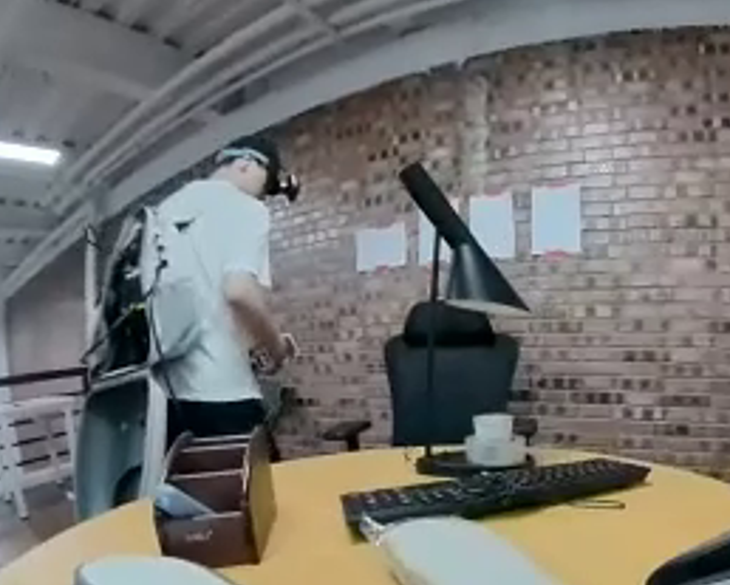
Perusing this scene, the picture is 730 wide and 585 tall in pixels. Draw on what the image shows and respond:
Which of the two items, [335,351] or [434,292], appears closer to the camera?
[434,292]

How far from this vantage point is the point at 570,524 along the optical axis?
0.39 metres

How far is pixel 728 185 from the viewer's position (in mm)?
1291

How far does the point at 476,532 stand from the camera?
35.2 cm

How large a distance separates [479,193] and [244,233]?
3.533ft

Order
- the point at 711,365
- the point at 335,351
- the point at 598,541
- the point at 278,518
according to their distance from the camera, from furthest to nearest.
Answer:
the point at 335,351 → the point at 711,365 → the point at 278,518 → the point at 598,541

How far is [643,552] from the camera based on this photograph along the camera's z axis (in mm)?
293

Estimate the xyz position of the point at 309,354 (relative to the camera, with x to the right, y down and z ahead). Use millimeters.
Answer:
(-313, 338, 2497)

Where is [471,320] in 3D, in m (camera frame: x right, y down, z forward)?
(0.374, 0.094, 1.537)

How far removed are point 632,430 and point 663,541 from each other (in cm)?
133.8

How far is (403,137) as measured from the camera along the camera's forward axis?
225.4 cm

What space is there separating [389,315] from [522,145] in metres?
1.00

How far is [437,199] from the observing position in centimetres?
72.8

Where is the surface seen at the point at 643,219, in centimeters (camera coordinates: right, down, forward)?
(104.8, -35.6, 148.4)

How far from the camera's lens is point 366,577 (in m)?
0.35

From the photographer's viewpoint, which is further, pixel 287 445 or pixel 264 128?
pixel 264 128

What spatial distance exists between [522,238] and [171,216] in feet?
4.25

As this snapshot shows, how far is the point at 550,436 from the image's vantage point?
1603 mm

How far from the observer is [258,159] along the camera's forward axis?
153.4 centimetres

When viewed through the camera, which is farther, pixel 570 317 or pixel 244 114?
pixel 244 114

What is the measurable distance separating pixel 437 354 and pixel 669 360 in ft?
3.00

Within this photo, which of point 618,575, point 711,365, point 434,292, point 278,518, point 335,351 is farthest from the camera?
point 335,351

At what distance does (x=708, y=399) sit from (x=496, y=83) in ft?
5.61
